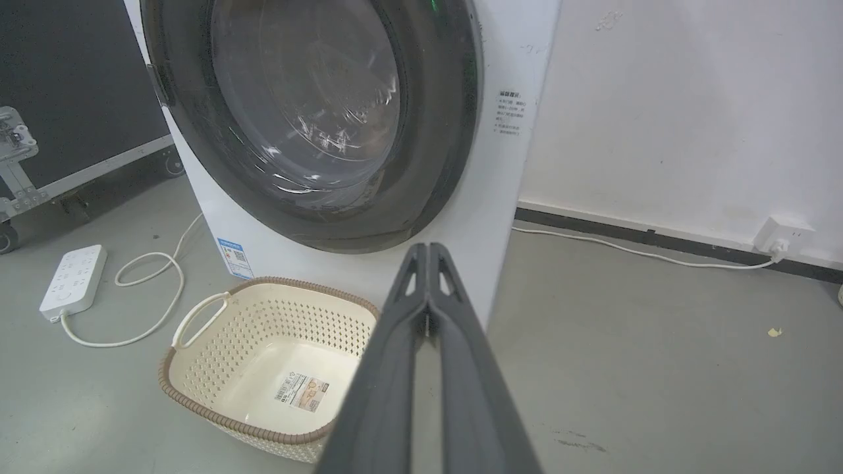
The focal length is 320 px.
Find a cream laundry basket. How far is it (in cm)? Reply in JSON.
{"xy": [259, 374], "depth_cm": 59.2}
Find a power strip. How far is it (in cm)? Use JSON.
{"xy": [68, 298], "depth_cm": 69.6}
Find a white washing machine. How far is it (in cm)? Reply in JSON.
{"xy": [350, 104], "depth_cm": 45.4}
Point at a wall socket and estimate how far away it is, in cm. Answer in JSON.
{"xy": [777, 229], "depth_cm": 77.7}
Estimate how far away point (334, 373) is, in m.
0.598
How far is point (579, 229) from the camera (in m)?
0.971
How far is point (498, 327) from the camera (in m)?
0.702
